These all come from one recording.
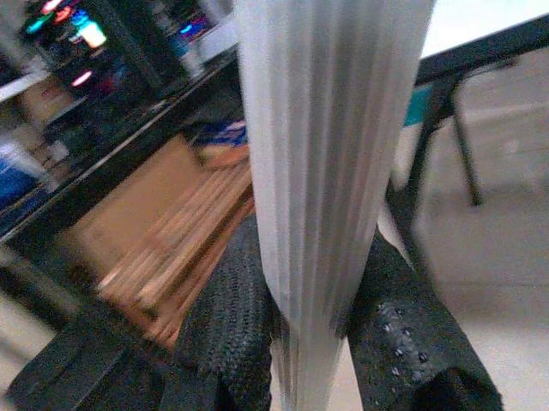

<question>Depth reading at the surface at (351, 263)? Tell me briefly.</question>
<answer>0.06 m, roughly.</answer>
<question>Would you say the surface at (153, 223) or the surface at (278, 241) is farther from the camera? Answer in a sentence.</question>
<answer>That's the surface at (153, 223).</answer>
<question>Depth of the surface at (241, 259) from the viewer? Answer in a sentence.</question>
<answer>Its depth is about 0.07 m.</answer>
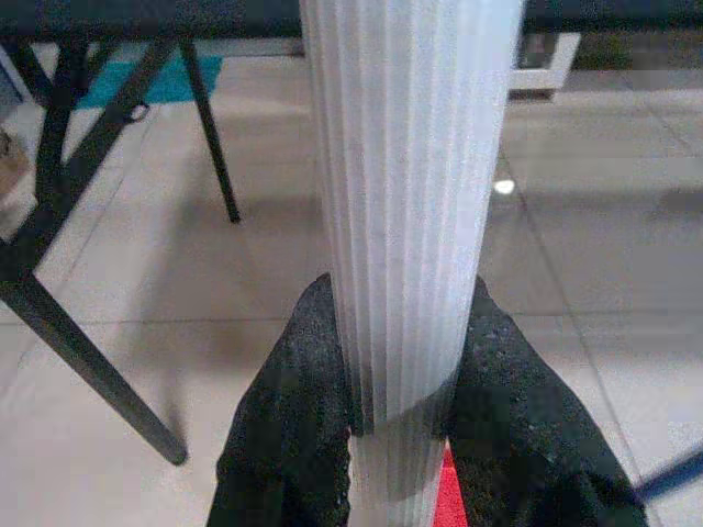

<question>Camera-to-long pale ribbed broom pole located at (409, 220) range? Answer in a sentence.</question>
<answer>I'd say 0.05 m.</answer>
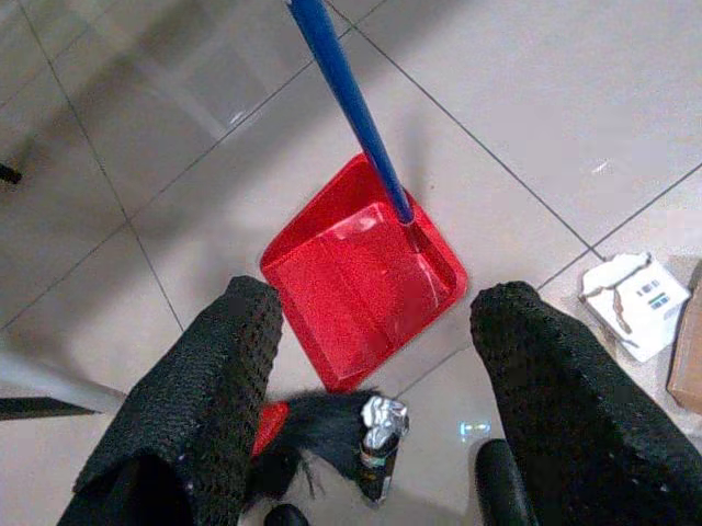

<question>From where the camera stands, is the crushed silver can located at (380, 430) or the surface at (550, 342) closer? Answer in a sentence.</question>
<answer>The surface at (550, 342) is closer to the camera.</answer>
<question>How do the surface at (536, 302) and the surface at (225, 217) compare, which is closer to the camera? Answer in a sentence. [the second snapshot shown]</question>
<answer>The closer one is the surface at (536, 302).</answer>
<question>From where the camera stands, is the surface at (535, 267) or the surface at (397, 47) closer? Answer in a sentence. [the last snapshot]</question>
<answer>The surface at (535, 267) sits closer.</answer>
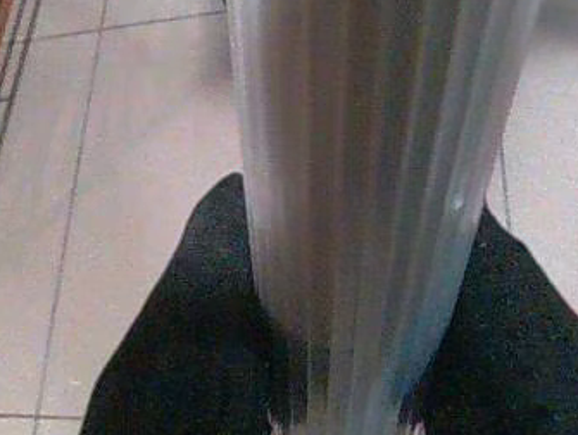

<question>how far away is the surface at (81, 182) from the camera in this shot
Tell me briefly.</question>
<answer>0.93 m or so.</answer>
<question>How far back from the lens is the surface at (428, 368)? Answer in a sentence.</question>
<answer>Its depth is about 0.07 m.</answer>
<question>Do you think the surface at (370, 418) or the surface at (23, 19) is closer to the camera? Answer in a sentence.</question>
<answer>That's the surface at (370, 418).</answer>
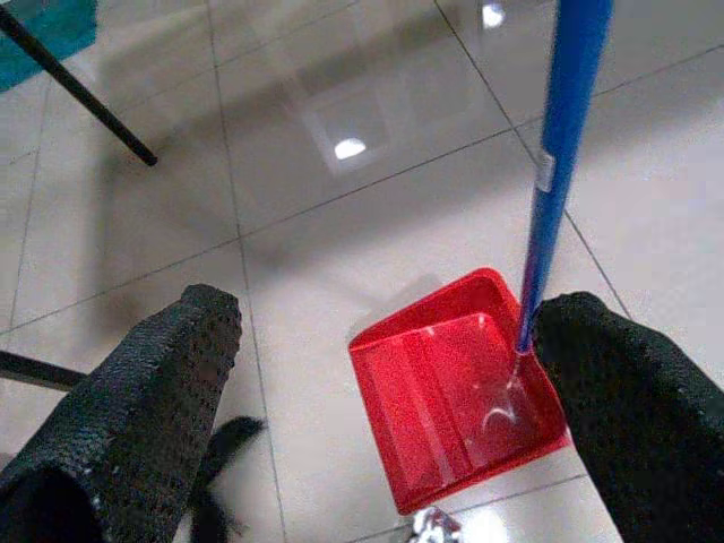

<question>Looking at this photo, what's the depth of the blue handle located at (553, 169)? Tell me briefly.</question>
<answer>Looks like 0.23 m.</answer>
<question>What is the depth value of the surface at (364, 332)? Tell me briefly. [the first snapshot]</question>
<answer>Roughly 0.07 m.</answer>
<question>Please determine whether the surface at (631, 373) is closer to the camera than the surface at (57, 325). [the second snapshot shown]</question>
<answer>nope</answer>
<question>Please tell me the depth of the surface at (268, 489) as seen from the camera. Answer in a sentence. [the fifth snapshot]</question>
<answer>That's 0.68 m.</answer>
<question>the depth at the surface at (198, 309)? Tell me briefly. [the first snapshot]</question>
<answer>0.07 m.</answer>
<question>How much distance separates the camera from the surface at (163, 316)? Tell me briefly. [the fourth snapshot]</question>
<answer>0.07 m from the camera.</answer>
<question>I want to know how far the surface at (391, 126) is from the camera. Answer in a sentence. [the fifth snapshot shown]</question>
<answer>It's 0.89 m away.</answer>
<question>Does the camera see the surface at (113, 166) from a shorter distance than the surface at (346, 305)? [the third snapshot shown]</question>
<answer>nope</answer>
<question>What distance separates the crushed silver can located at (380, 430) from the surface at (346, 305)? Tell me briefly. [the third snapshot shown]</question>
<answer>About 0.18 m apart.</answer>
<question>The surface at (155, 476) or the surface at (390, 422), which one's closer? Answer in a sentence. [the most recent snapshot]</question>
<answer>The surface at (155, 476) is in front.</answer>
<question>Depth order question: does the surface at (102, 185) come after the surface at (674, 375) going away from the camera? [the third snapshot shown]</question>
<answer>yep</answer>
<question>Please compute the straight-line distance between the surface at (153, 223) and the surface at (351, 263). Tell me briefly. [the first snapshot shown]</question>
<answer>roughly 1.11 m</answer>
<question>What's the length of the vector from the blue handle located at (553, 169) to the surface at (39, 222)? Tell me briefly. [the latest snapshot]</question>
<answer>Close to 1.24 m.</answer>
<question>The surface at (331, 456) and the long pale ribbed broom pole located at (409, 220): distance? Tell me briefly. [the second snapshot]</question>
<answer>About 0.03 m apart.</answer>
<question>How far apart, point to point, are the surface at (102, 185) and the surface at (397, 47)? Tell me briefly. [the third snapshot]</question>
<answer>About 0.63 m apart.</answer>
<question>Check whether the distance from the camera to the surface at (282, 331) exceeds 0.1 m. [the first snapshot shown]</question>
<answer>nope</answer>
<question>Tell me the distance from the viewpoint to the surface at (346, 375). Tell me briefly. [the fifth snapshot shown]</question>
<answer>Roughly 0.72 m.</answer>
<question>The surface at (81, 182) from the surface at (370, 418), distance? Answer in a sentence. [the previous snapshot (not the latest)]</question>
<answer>It comes to 0.90 m.</answer>
